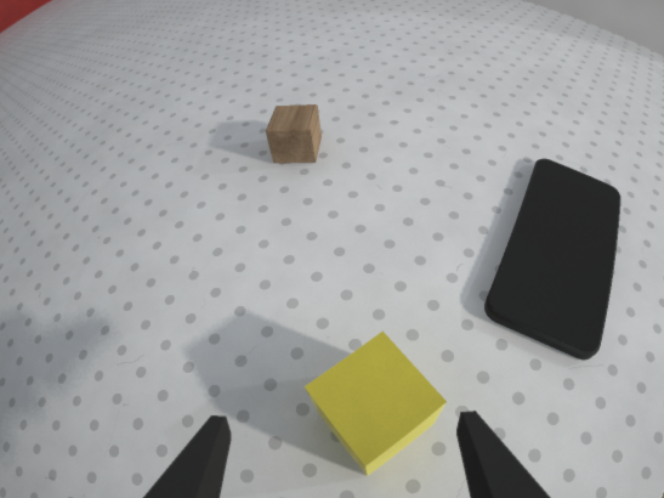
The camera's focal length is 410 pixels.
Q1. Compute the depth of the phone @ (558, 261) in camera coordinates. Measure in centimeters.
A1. around 21.1 cm

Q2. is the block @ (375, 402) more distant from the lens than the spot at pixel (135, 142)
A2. no

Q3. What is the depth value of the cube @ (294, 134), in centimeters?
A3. around 27.0 cm

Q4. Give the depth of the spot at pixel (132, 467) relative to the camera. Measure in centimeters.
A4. around 17.0 cm

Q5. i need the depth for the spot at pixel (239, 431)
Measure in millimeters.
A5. around 180 mm

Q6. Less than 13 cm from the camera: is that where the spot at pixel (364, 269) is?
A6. no

